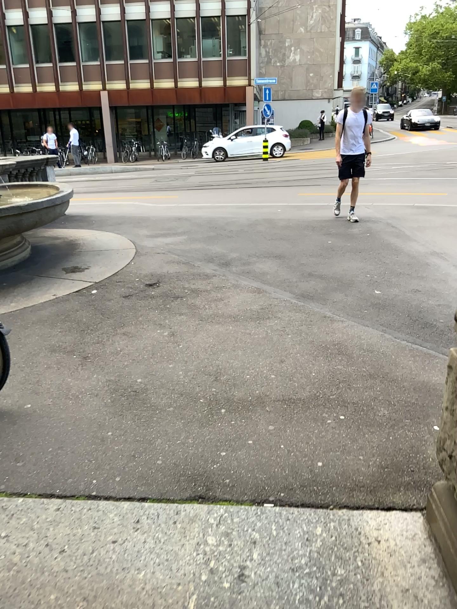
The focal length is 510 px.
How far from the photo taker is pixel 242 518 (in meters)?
2.01

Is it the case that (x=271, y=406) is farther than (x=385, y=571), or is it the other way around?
(x=271, y=406)

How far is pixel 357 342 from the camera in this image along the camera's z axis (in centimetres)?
362

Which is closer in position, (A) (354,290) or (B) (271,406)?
(B) (271,406)

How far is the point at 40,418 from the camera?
2.77 meters

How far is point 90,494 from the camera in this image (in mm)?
2170

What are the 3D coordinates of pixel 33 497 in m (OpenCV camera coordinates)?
(-0.84, 0.86, 2.19)

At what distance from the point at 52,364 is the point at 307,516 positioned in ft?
6.90

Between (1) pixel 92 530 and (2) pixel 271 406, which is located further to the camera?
(2) pixel 271 406

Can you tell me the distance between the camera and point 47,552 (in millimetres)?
1881

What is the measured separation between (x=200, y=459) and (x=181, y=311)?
2089mm

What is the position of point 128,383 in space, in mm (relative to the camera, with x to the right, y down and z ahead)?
(-614, 529, 3146)

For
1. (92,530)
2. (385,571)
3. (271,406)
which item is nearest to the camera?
(385,571)

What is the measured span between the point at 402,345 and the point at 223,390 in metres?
1.37

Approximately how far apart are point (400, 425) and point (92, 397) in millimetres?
1719

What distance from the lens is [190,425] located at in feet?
8.76

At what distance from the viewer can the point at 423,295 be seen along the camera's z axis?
444 cm

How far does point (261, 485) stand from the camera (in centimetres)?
219

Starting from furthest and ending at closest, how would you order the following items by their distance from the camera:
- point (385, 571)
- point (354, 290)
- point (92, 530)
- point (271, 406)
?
point (354, 290)
point (271, 406)
point (92, 530)
point (385, 571)

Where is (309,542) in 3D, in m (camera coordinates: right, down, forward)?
(0.30, 0.91, 1.88)

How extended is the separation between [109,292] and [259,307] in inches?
60.1

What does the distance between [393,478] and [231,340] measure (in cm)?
176

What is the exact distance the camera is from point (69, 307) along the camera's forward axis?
4570 millimetres
